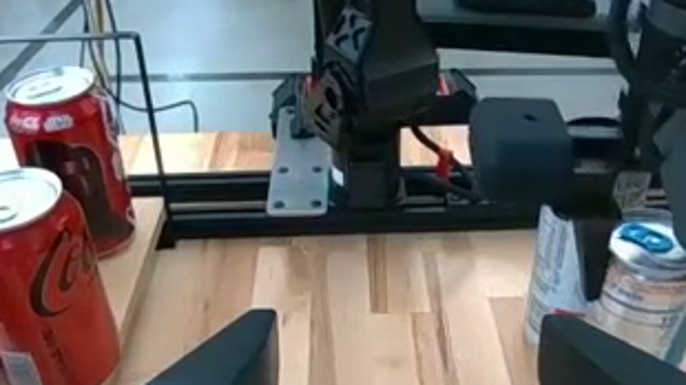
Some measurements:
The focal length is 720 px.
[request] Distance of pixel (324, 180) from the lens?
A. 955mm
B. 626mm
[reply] B. 626mm
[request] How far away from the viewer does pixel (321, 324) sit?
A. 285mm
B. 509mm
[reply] B. 509mm
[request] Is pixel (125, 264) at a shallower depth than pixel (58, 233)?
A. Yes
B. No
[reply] B. No
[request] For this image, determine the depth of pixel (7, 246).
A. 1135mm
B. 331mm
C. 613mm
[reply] B. 331mm
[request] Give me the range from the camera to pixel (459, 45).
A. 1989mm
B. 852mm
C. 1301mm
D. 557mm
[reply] B. 852mm
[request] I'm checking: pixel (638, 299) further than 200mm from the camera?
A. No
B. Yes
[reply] B. Yes
